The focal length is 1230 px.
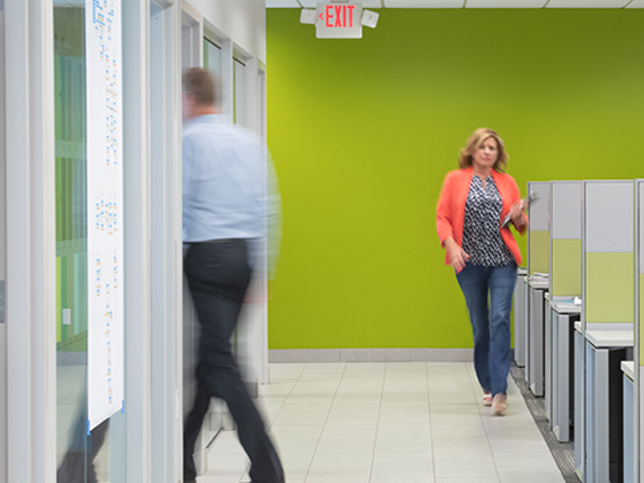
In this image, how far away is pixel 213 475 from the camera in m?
5.57

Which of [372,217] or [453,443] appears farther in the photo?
[372,217]

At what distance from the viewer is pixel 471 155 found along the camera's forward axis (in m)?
7.12

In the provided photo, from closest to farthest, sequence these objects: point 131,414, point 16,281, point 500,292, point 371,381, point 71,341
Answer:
point 16,281 < point 71,341 < point 131,414 < point 500,292 < point 371,381

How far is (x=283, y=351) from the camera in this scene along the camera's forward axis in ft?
32.3

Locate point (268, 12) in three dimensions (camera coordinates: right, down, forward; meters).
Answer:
(-0.41, -1.79, 9.79)

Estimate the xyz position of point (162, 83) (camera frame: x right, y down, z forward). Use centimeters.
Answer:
(-60, -60, 476)

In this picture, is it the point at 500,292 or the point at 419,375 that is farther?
the point at 419,375

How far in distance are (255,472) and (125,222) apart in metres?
1.38

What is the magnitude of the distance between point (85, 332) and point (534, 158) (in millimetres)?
6634

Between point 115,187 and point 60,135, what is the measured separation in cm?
70

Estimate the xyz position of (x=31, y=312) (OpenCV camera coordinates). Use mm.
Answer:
(-699, 173, 3007)

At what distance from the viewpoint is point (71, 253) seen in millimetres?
3511

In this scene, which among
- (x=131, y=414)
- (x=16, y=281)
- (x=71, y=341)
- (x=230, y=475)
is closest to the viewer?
(x=16, y=281)

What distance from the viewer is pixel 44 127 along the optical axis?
310cm

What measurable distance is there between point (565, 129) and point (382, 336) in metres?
2.21

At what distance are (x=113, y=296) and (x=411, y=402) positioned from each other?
3.92 metres

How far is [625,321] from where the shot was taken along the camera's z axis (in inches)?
198

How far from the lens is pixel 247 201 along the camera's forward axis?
16.0ft

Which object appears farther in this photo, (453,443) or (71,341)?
(453,443)

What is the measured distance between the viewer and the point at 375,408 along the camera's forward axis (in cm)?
742

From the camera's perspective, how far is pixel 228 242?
4.86 m

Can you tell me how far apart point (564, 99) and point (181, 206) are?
18.0ft
